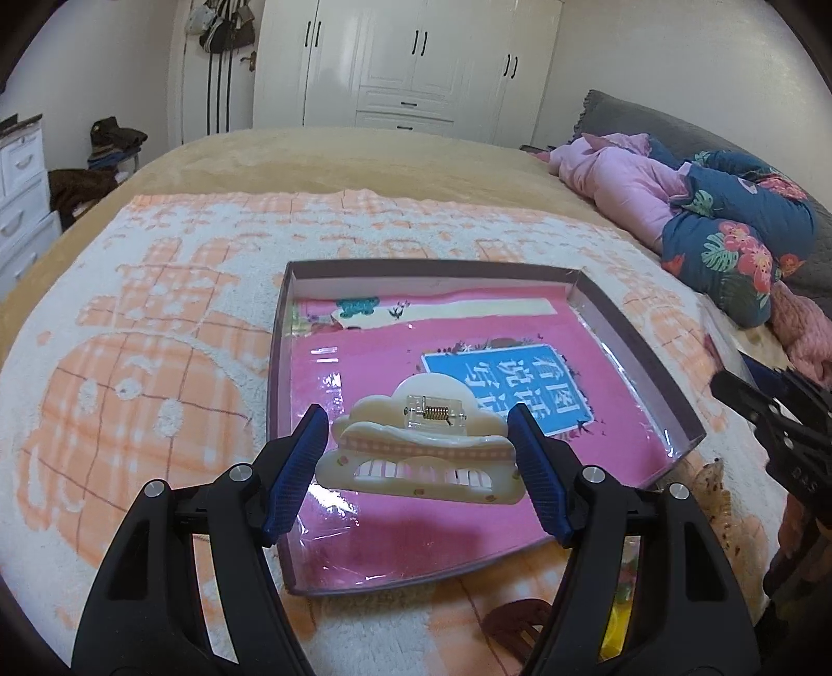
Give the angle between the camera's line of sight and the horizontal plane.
around 42 deg

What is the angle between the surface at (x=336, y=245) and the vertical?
around 90 deg

